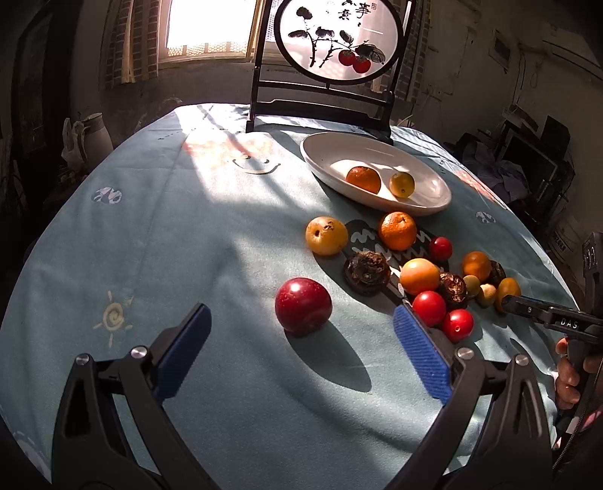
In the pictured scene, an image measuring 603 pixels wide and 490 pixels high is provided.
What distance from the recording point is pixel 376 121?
543mm

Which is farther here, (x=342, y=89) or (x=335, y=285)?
(x=342, y=89)

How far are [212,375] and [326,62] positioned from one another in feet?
1.985

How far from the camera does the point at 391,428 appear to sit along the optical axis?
10.5 centimetres

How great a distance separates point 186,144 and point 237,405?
14.68 inches

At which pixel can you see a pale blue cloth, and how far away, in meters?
(169, 225), 0.209 meters

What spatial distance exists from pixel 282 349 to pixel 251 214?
14.8 cm

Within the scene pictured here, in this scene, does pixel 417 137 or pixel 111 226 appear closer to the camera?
pixel 111 226

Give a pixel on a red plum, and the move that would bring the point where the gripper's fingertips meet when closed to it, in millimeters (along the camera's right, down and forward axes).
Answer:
(303, 305), offset (1, 8, 13)

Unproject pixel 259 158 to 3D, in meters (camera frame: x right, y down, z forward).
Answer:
(-0.068, -0.129, 0.349)

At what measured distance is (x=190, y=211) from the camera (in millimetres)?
229

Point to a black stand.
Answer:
(332,38)

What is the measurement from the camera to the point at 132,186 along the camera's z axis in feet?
0.780

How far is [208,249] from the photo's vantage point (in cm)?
19.9

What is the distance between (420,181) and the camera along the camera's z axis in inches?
15.05

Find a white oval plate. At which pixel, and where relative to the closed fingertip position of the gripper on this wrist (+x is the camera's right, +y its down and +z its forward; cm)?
(328, 158), offset (4.5, -17.2, 24.7)

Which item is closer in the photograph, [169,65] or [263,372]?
[263,372]

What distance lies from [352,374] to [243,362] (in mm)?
76

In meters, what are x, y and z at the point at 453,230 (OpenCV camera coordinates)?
(0.232, -0.013, 0.298)

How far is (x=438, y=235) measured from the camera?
282 mm

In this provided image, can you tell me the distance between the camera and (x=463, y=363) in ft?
0.185
